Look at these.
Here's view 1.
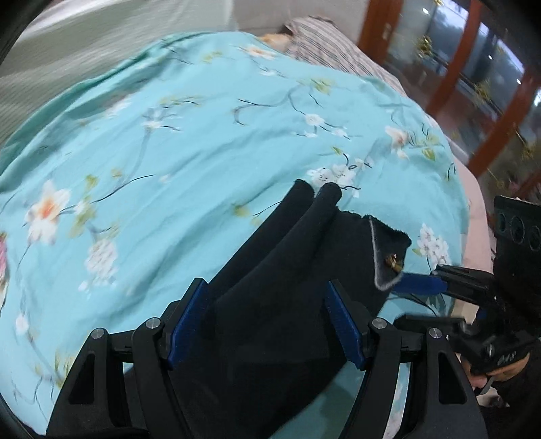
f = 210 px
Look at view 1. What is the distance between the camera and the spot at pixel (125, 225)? 17.3cm
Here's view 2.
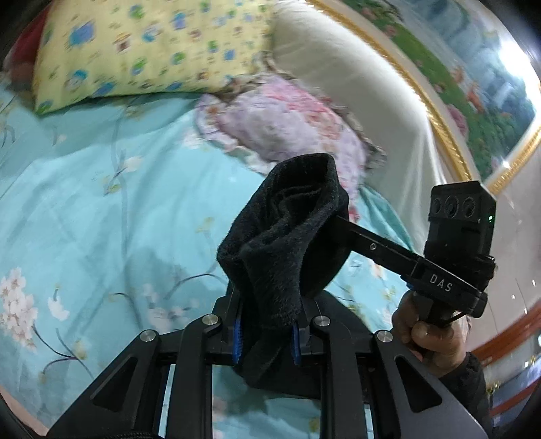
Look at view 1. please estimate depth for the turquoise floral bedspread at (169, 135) 22.2cm
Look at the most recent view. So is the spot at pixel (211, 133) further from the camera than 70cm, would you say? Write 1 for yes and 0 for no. 0
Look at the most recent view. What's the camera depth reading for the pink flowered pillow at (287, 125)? 39.0cm
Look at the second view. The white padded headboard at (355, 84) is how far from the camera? 40.4cm
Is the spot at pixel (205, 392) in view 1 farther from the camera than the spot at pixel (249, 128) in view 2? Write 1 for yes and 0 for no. 0
